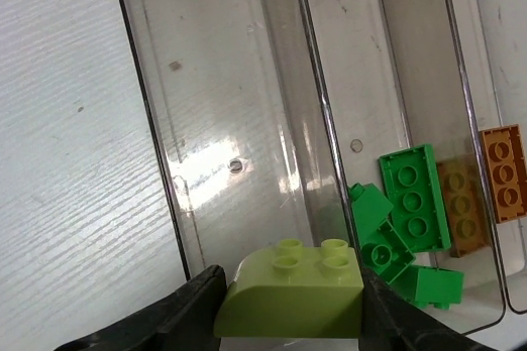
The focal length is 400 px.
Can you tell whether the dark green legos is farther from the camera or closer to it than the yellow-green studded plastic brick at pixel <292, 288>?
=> Farther.
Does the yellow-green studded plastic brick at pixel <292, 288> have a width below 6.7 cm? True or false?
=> True.
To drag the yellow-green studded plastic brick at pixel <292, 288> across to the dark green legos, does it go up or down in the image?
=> Up.
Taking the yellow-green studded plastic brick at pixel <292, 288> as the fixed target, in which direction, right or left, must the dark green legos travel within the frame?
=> Left.
